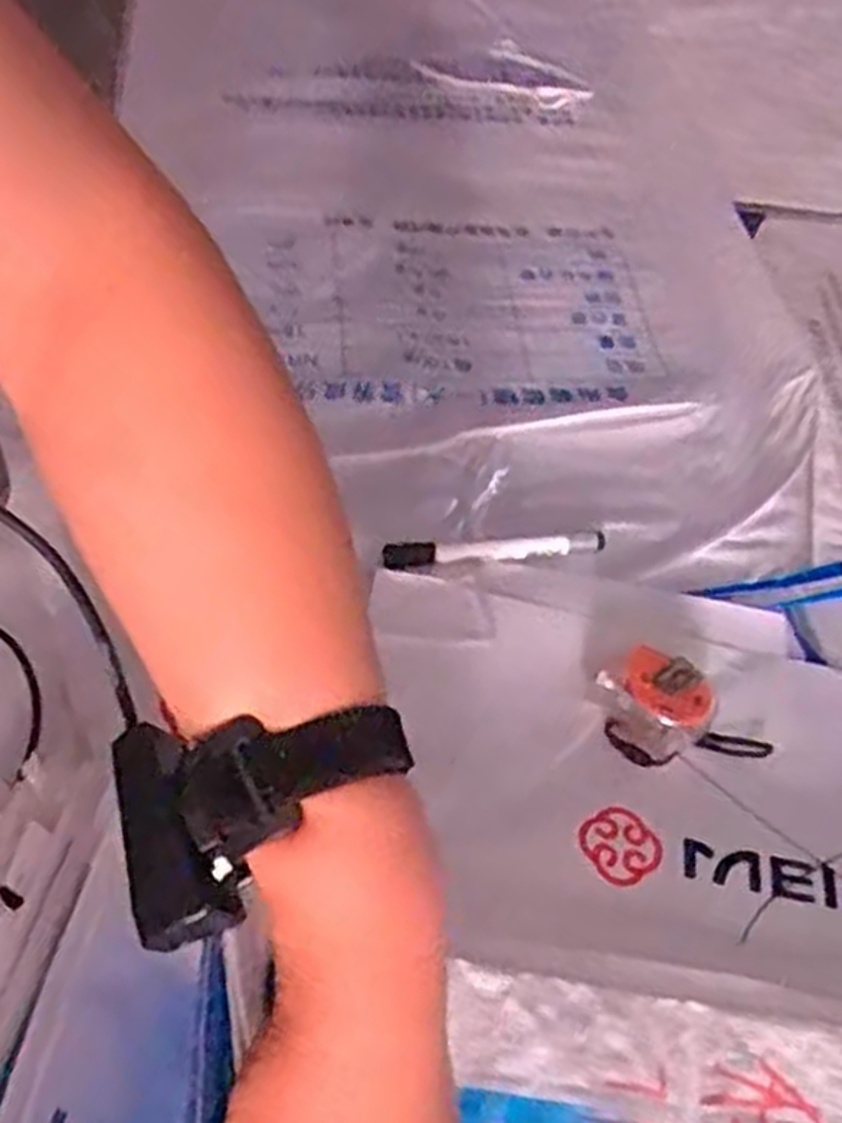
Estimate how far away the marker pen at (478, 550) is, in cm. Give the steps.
Edges: (379, 559), (606, 541)
Actual span across the view ≈ 14.7 cm
Span in pixels = √((606 − 379)² + (559 − 541)²) = 228 px
Focal length ≈ 1060 px
Distance = focal length × actual span / span in pixels = 1060 × 14.7 / 228 = 68.3 cm
